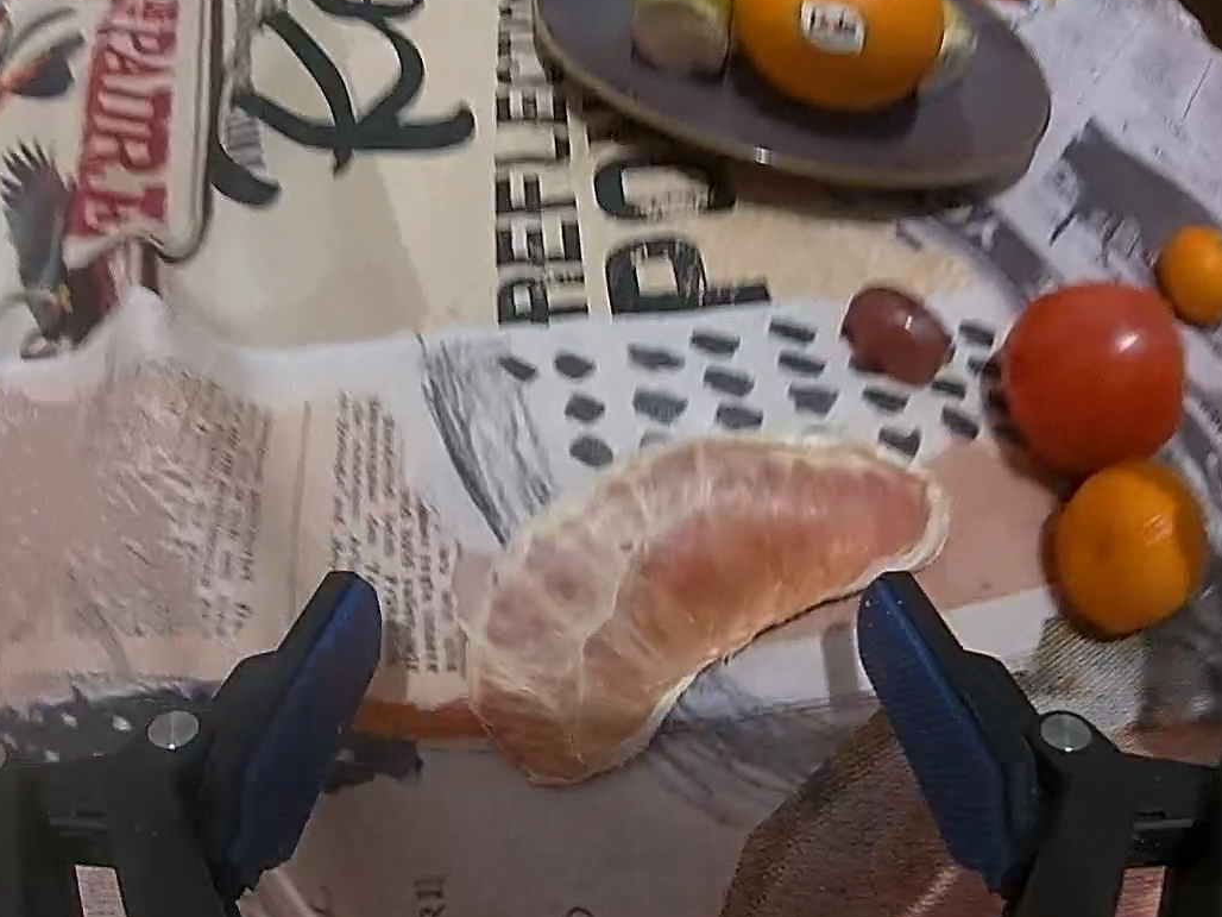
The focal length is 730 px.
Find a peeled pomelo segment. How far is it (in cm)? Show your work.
Pixel: (704, 584)
Opposite edges: (619, 467), (740, 650)
Size in the image = √((740 - 619)² + (650 - 467)²) = 219 px
Actual size ≈ 4.2 cm
Depth = focal length · actual size / size in the image = 730 · 4.2 / 219 = 14.0 cm
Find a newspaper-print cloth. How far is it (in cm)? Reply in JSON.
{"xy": [202, 360], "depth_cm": 15.7}
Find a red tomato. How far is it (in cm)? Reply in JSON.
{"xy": [1090, 377], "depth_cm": 13.4}
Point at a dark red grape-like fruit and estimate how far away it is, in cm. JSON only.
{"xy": [893, 330], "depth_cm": 16.8}
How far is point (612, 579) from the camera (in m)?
0.13
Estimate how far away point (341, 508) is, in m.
0.15
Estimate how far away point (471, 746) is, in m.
0.12
